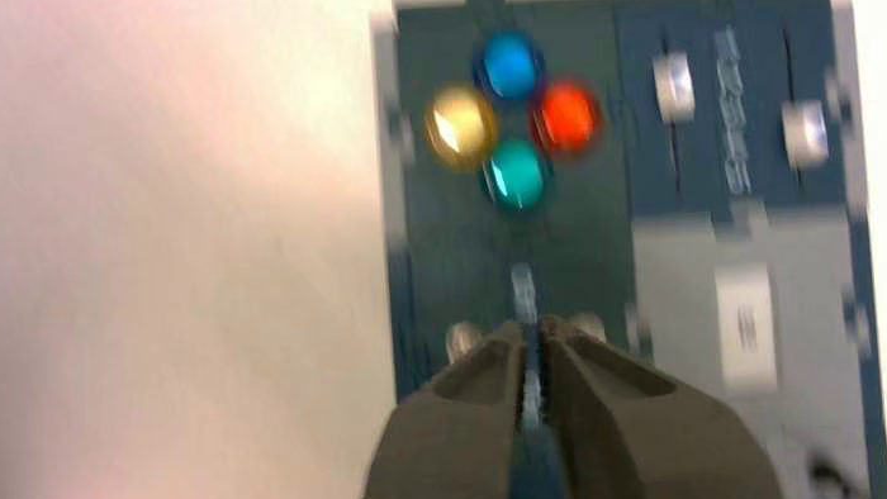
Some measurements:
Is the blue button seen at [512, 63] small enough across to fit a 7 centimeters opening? Yep.
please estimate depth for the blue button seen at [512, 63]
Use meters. Approximately 0.237 meters.
